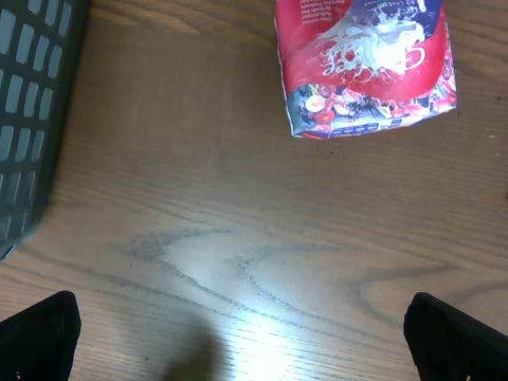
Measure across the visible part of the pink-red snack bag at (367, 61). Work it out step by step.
Actual size ~ 13.3 cm
Edge pixels: (283, 71), (451, 52)
Apparent size = sqrt((451 - 283)**2 + (71 - 52)**2) = 169 px
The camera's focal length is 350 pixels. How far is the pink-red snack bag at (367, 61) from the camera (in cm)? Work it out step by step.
Distance = focal length * actual size / apparent size = 350 * 13.3 / 169 = 27.5 cm
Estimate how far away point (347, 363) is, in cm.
34.2
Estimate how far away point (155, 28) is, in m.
0.334
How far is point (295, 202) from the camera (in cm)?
33.5
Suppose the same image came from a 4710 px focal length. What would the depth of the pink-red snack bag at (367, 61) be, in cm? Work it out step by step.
Distance = focal length * actual size / apparent size = 4710 * 13.3 / 169 = 370.7 cm
